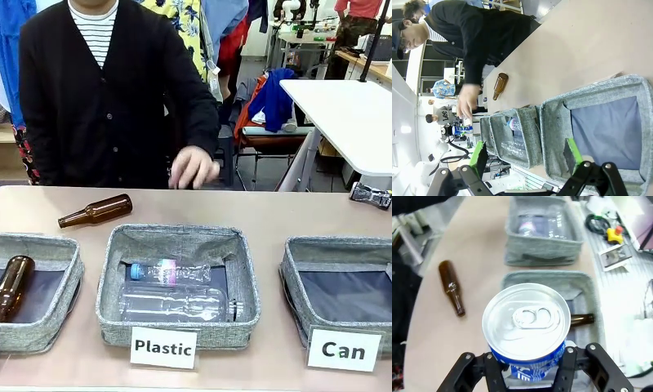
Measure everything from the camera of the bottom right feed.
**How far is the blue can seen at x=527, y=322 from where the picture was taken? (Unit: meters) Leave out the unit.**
0.096

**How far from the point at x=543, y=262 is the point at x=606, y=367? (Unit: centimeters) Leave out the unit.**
37.8

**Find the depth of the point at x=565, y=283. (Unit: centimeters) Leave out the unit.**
37.6

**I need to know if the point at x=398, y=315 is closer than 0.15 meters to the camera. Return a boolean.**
False

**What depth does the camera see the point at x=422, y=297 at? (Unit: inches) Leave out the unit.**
16.6

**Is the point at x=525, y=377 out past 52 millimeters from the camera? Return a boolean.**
True

